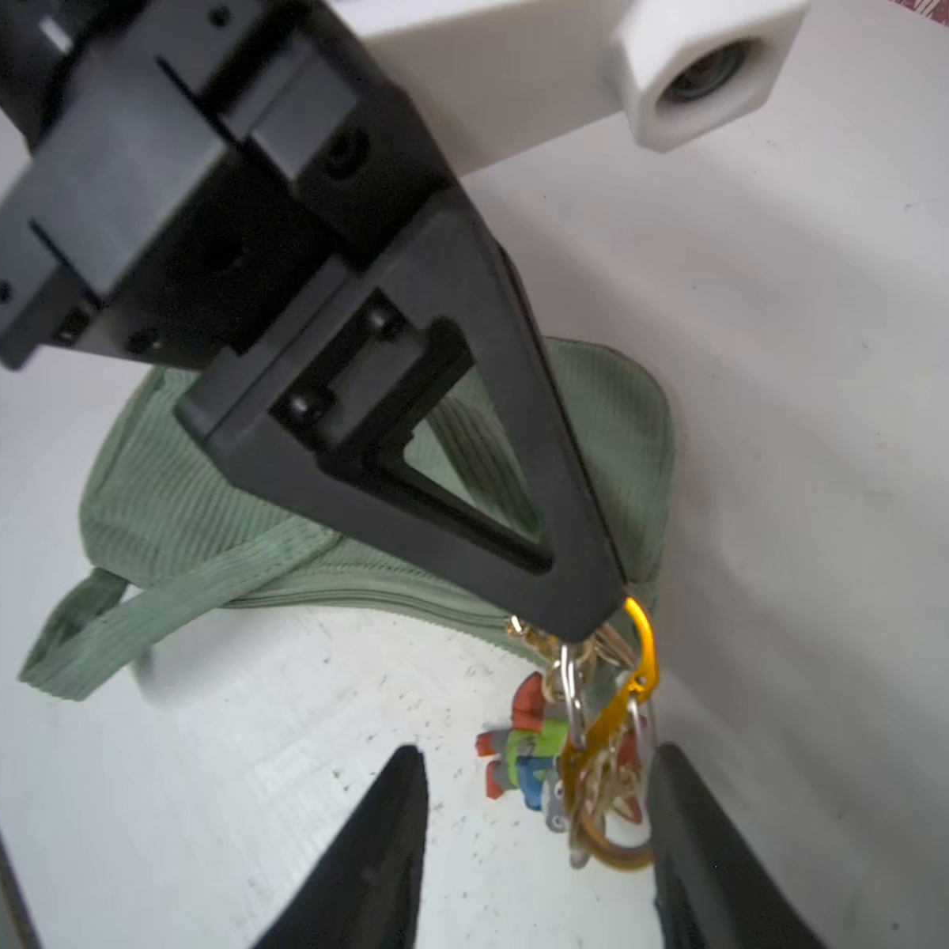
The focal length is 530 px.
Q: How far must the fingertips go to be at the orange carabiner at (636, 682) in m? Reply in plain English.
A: 0.03m from the fingertips.
